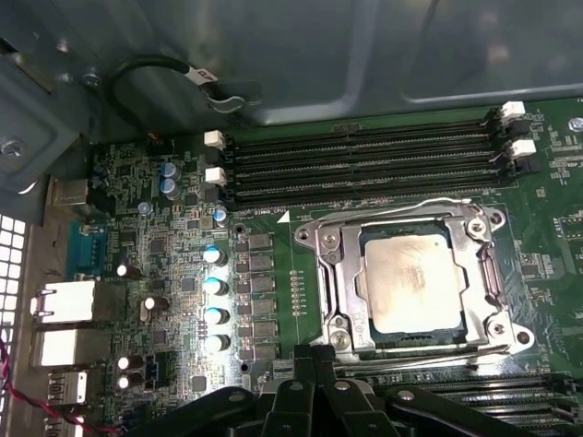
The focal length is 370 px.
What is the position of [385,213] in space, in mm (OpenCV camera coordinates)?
(46, -2, 180)

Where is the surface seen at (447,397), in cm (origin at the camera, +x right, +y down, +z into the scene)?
(6.8, 7.8, 15.7)

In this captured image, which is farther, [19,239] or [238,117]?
[238,117]

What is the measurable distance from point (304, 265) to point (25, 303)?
12.0 centimetres

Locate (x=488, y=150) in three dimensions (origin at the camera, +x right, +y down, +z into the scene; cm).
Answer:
(10.0, -3.5, 18.6)

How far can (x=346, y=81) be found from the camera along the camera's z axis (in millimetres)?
175

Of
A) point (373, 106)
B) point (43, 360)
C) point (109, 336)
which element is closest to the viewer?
point (43, 360)

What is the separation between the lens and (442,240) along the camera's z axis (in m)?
0.170

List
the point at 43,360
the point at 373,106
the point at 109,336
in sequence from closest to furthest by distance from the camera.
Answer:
the point at 43,360 → the point at 109,336 → the point at 373,106

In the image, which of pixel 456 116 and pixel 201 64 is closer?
pixel 201 64

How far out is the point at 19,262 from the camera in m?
0.148

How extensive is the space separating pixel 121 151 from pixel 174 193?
0.044 m

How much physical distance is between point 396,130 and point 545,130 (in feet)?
0.255

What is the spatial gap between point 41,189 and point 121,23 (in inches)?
3.28

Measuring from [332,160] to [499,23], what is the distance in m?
0.089

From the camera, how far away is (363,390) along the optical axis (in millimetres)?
114

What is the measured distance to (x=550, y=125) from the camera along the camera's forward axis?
19.0cm

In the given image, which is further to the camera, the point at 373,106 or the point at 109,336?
the point at 373,106

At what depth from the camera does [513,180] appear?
0.590ft

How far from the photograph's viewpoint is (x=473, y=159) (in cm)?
18.4

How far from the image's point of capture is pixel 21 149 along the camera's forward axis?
13.1 centimetres

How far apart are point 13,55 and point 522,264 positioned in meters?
0.220

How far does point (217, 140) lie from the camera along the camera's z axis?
179mm
